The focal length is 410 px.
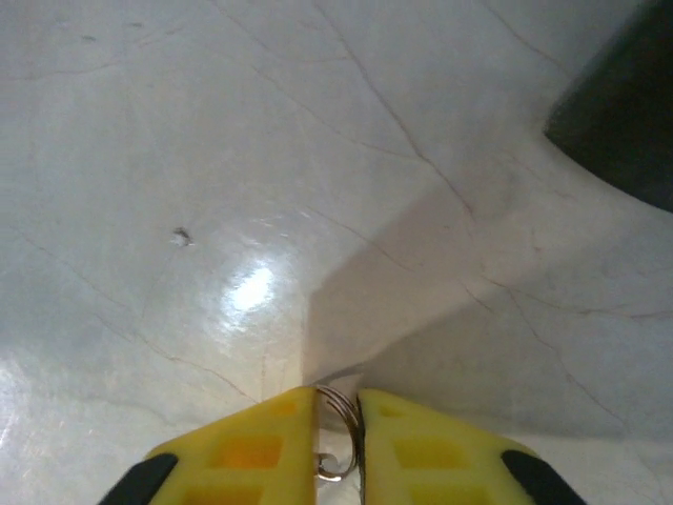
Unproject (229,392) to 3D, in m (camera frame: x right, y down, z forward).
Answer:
(-0.025, 0.035, 0.102)

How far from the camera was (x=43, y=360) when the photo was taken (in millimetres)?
115

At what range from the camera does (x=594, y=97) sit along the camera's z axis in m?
0.056

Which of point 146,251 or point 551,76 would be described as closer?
point 551,76

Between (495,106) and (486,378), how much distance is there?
5.4 centimetres

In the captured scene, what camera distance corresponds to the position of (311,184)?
0.273 feet

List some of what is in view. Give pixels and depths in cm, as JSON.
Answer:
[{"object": "key", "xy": [342, 420], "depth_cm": 9.7}]

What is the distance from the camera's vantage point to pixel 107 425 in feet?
0.379

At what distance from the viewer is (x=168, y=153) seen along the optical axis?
89 mm

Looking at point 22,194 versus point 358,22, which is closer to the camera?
point 358,22

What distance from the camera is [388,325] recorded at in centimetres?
8.8

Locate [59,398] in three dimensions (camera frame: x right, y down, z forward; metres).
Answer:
(-0.078, 0.041, 0.117)

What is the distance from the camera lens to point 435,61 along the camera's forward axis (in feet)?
0.236

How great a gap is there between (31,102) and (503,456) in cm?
11.9

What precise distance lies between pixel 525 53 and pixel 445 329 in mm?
53

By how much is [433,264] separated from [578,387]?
38 millimetres

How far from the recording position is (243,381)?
10.0 cm

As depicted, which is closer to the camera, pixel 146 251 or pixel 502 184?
pixel 502 184
